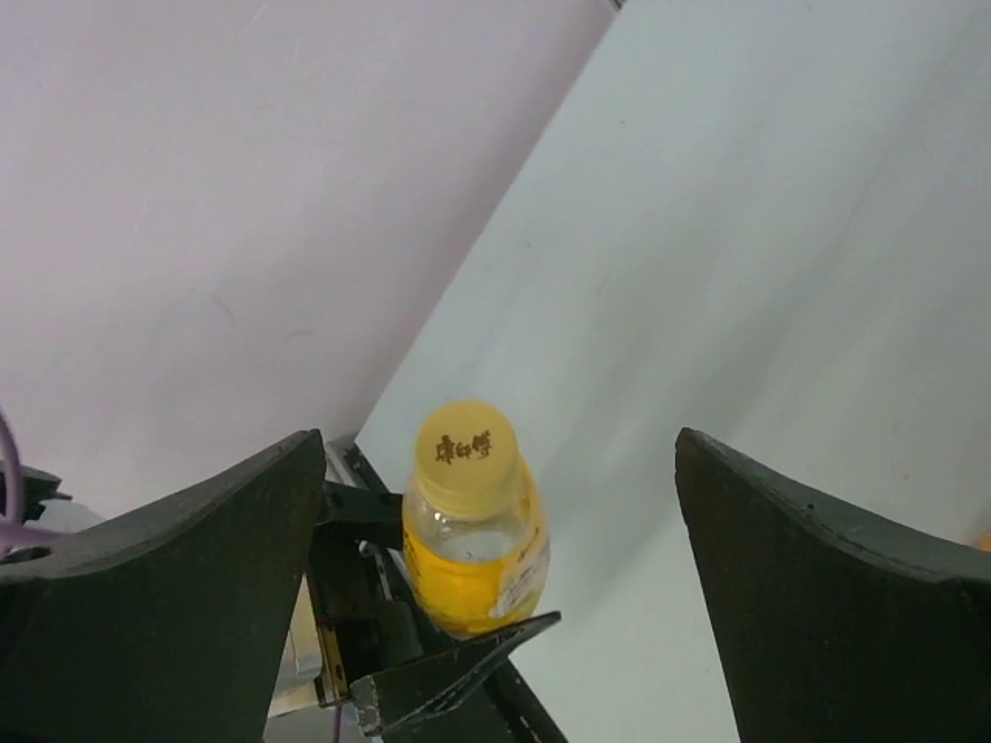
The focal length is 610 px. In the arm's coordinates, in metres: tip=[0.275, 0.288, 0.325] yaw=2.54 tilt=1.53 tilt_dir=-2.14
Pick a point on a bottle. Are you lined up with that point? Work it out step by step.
Bottle: at (476, 540)
Going straight down, the gripper lands at: (877, 642)
Gap right in the picture ≈ -0.041 m
Gap up in the picture ≈ -0.005 m, after correcting for the viewing angle (in raw pixels, the point is above the landing spot)
Picture right, in the arm's axes = (cos(yaw), sin(yaw)) = (cos(2.54), sin(2.54)) = (-0.824, 0.566)
Picture up, in the arm's axes = (-sin(yaw), cos(yaw)) = (-0.566, -0.824)
Move = gap right × picture right + gap up × picture up = -0.041 × (-0.824, 0.566) + (-0.005) × (-0.566, -0.824) = (0.037, -0.019) m
New position = tip + move = (0.275, 0.288) + (0.037, -0.019) = (0.312, 0.269) m
Distance to move = √(0.037² + (-0.019)²) = 0.042 m
Lined up (within 0.02 m)? 0.042 ≥ 0.02, so no
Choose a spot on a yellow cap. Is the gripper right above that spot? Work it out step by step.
Yellow cap: at (466, 455)
Going straight down, the gripper lands at: (877, 642)
Gap right in the picture ≈ -0.018 m
Gap up in the picture ≈ 0.006 m
Picture right, in the arm's axes = (cos(yaw), sin(yaw)) = (cos(2.54), sin(2.54)) = (-0.824, 0.566)
Picture up, in the arm's axes = (-sin(yaw), cos(yaw)) = (-0.566, -0.824)
Move = gap right × picture right + gap up × picture up = -0.018 × (-0.824, 0.566) + 0.006 × (-0.566, -0.824) = (0.011, -0.015) m
New position = tip + move = (0.275, 0.288) + (0.011, -0.015) = (0.286, 0.273) m
Distance to move = √(0.011² + (-0.015)²) = 0.019 m
Lined up (within 0.02 m)? 0.019 < 0.02, so yes
